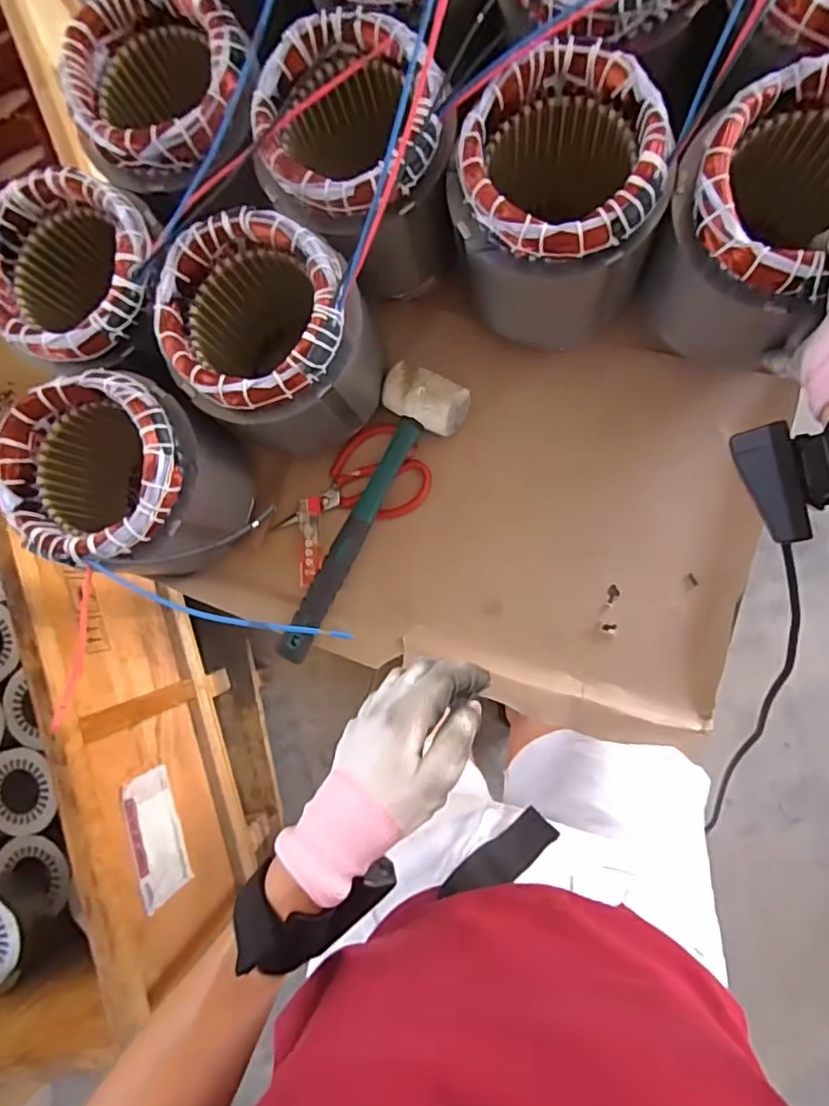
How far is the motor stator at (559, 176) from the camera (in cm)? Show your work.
Opposite edges: (561, 38), (559, 351)
True span: about 24.4 cm
Span in the image = sqrt((561 - 559)^2 + (351 - 38)^2) = 313 px
Focal length: about 570 px
Depth = focal length * true span / span in the image = 570 * 24.4 / 313 = 44.4 cm
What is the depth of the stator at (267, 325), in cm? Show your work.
Opposite edges: (267, 210), (269, 447)
True span: about 20.2 cm
Span in the image = sqrt((269 - 267)^2 + (447 - 210)^2) = 237 px
Depth = focal length * true span / span in the image = 570 * 20.2 / 237 = 48.6 cm
